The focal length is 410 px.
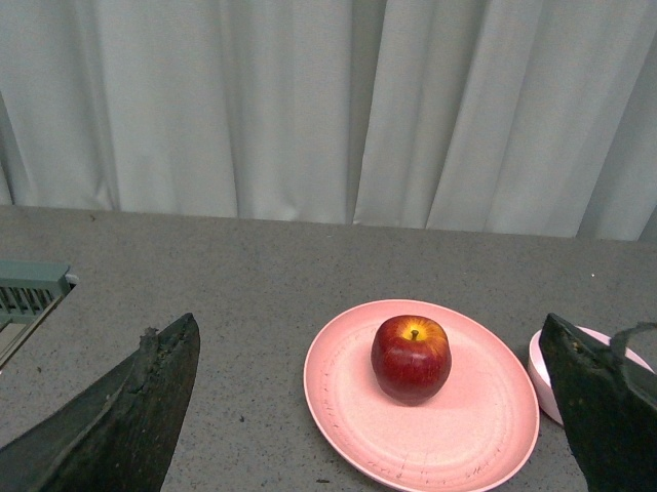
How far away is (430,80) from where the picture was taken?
0.58 m

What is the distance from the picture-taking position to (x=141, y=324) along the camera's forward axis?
487 mm

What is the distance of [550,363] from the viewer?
95mm

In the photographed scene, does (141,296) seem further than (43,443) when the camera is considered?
Yes

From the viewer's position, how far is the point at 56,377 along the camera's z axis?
0.42m

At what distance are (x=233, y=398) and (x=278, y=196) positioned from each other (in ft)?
1.23

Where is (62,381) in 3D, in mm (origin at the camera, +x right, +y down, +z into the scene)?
(-272, 133, 416)

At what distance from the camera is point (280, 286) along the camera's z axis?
558 millimetres

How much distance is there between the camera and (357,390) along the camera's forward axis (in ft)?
1.35

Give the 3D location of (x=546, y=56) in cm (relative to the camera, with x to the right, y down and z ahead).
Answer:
(30.3, -27.0, 56.1)

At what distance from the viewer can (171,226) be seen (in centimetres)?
67.8

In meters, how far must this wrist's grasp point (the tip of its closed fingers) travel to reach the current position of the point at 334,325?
0.36

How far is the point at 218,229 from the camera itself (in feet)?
2.21

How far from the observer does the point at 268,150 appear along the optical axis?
64.8cm

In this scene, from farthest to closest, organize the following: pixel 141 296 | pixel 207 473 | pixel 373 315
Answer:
pixel 141 296, pixel 373 315, pixel 207 473

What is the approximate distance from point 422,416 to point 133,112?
0.58 metres

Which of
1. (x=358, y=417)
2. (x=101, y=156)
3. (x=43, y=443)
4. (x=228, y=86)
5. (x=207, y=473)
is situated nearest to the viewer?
(x=43, y=443)

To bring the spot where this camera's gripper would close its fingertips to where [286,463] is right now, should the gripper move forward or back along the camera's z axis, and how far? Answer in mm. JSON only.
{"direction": "forward", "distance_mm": 250}

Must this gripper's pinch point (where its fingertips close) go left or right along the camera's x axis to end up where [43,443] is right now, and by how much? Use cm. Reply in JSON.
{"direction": "left", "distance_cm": 5.3}

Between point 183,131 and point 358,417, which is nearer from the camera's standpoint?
point 358,417

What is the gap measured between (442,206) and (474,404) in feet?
1.19

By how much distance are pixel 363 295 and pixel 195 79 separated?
1.278 ft

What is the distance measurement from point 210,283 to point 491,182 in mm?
459

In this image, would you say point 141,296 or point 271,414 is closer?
point 271,414

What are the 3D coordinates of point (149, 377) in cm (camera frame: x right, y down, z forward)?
(-3.3, 2.3, 7.5)

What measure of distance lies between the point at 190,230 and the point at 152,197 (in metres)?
0.10

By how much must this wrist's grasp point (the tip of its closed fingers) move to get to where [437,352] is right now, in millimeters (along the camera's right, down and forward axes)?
(89, 72, 267)
